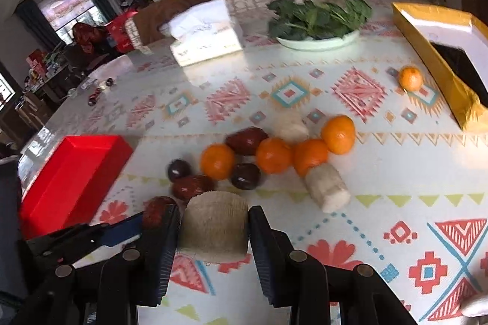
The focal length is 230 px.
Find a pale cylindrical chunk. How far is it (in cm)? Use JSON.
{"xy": [213, 232], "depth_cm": 10.1}
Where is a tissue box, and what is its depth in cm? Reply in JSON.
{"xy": [192, 49], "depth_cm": 43.3}
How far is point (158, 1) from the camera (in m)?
0.855
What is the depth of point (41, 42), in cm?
388.2
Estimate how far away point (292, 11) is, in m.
0.333
